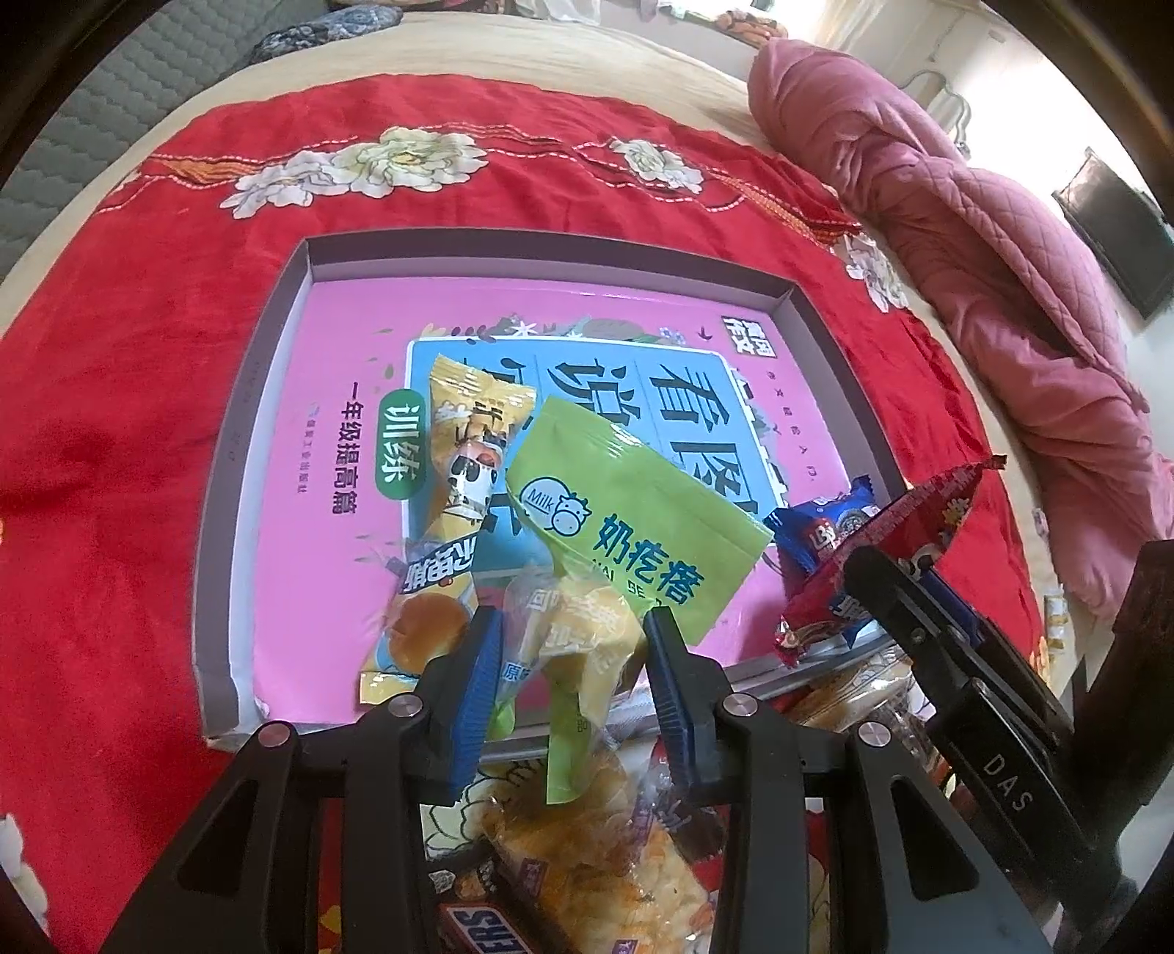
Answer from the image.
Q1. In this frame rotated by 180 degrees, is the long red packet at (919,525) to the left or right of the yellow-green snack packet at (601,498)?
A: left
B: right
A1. A

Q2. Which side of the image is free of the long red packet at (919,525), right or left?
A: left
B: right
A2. A

